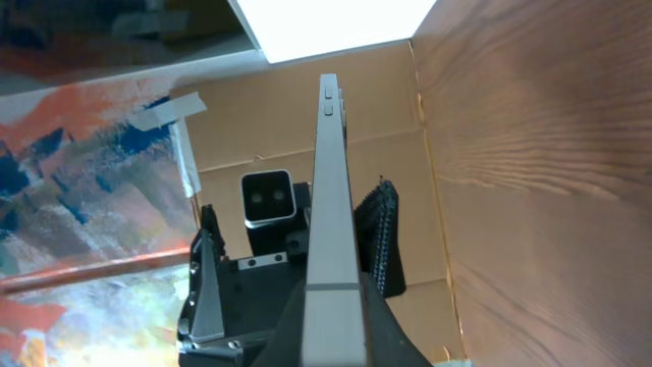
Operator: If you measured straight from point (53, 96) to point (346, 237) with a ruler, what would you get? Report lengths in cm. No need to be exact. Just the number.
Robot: 99
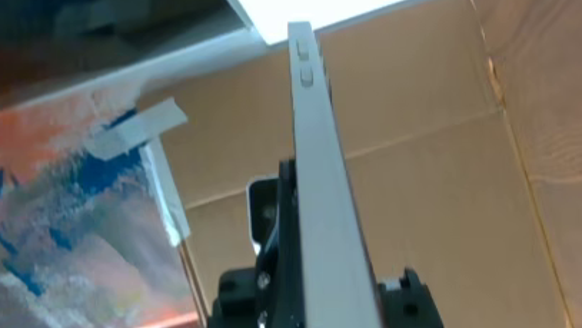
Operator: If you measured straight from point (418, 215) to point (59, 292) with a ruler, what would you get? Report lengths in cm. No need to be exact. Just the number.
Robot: 66
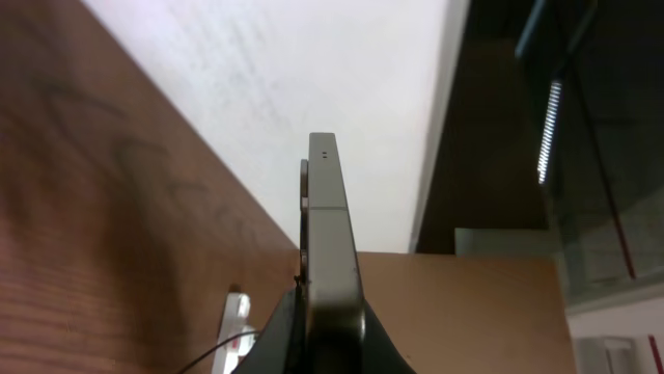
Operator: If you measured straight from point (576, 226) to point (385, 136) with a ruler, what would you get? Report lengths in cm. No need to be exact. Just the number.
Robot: 343
